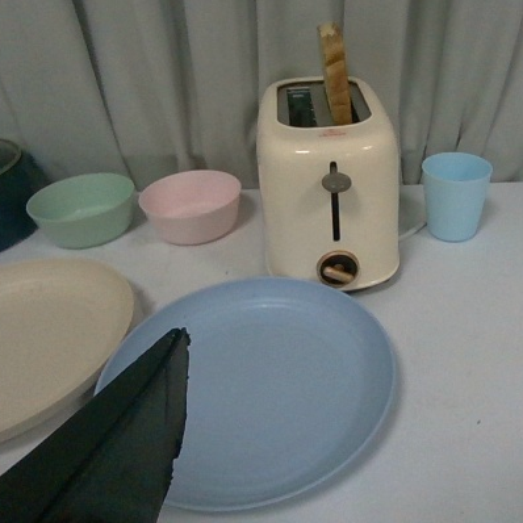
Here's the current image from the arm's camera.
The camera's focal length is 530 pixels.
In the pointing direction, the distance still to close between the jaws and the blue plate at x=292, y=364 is 22.8 cm.
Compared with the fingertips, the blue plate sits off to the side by 4.6 cm to the left.
